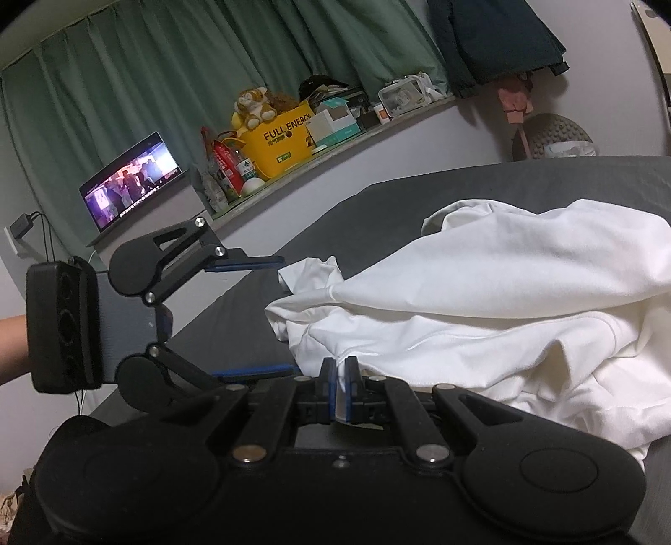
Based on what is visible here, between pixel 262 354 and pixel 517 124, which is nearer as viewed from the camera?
pixel 262 354

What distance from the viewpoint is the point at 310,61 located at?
4.712 ft

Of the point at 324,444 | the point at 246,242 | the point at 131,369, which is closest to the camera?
the point at 131,369

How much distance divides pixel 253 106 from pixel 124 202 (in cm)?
68.3

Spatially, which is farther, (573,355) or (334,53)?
(334,53)

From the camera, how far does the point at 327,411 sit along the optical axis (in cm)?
9.8

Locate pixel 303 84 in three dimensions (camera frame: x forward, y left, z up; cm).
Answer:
(136.5, 20.2, 108.4)

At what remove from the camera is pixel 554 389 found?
0.424 ft

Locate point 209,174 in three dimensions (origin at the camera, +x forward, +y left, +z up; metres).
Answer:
(1.202, 0.582, 0.507)

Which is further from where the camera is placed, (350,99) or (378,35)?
(350,99)

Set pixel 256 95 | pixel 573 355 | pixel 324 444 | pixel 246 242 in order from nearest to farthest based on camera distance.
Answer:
pixel 573 355 → pixel 324 444 → pixel 246 242 → pixel 256 95

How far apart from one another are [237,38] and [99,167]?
97.0 cm

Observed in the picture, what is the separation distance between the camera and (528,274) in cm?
15.8

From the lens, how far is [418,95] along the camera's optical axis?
115.3cm

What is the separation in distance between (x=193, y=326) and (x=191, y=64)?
1370mm

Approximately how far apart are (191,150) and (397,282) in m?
1.384

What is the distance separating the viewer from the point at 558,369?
0.412 ft

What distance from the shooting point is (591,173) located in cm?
37.9

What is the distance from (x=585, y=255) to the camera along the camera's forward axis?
0.133 meters

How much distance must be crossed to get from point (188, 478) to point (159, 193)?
0.727 metres

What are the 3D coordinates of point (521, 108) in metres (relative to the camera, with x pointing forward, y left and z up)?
(1.050, -0.808, 0.819)

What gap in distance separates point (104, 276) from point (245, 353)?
279mm

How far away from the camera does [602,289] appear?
119mm
